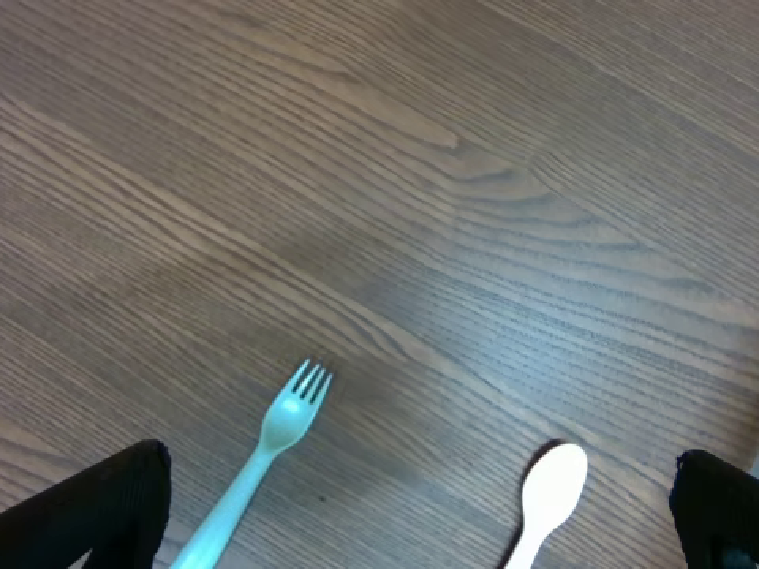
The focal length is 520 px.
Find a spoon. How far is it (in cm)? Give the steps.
Position in the image: (555, 479)
Edges: (523, 500), (569, 516)
Size in the image = sqrt((569 - 523)^2 + (516 - 500)^2) = 49 px
Real size ≈ 2.9 cm
Depth = focal length * real size / size in the image = 520 * 2.9 / 49 = 30.8 cm
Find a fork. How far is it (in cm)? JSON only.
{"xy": [294, 405], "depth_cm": 29.8}
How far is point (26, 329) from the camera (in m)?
0.300
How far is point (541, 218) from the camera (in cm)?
32.4
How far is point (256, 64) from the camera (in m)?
0.324
